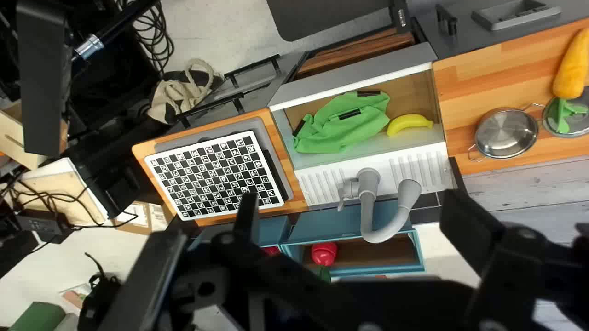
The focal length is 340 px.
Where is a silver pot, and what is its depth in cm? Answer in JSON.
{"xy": [506, 136], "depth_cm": 62.4}
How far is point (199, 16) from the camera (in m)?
1.24
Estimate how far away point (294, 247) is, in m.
0.77
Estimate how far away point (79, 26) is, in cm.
117.3
